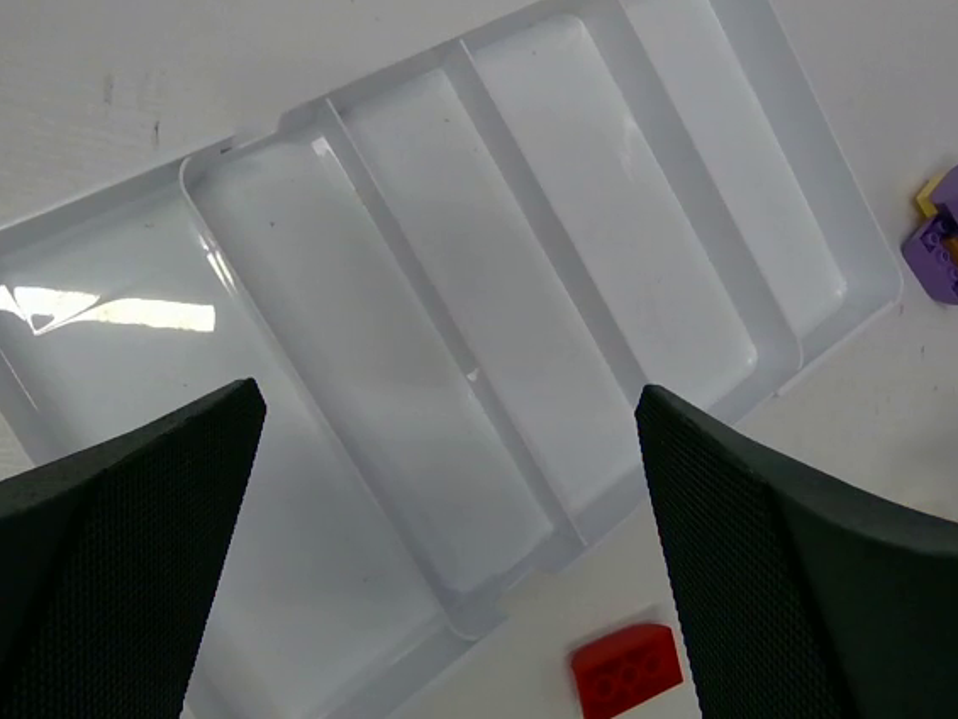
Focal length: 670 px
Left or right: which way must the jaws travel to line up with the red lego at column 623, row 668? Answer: Right
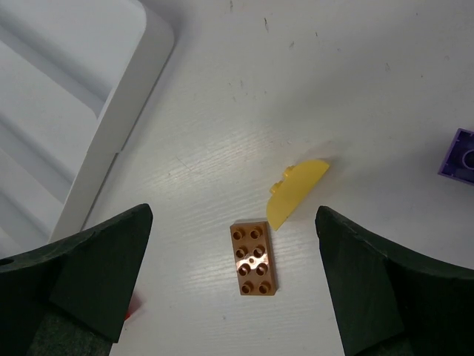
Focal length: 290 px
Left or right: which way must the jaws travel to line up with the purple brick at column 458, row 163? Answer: Right
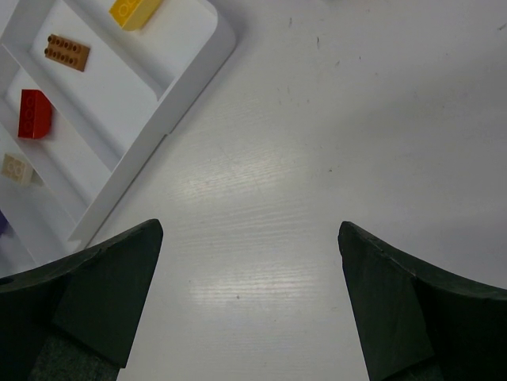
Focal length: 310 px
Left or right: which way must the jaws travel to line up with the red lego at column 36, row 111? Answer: Left
